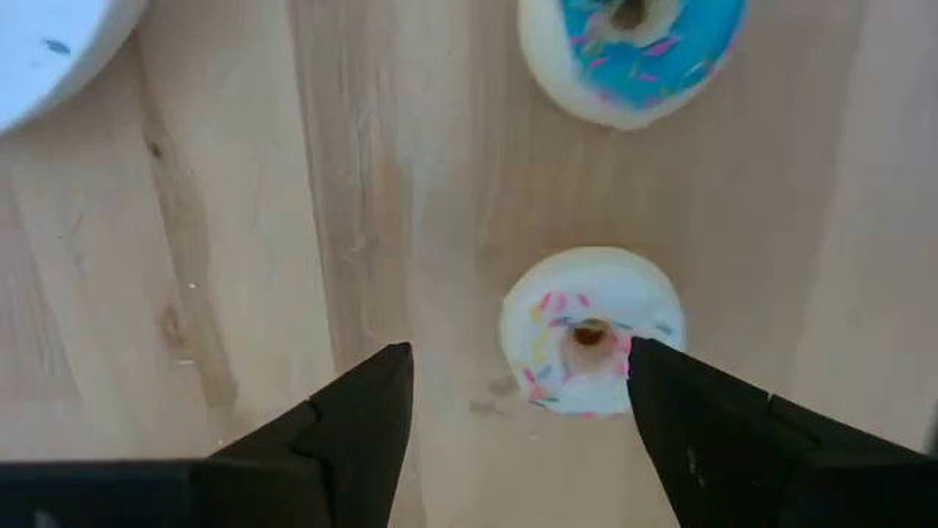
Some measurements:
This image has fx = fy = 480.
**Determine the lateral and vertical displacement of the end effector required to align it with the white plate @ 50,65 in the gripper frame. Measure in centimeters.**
left: 12.3cm, then up: 6.4cm

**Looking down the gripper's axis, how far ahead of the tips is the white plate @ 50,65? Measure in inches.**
1.6in

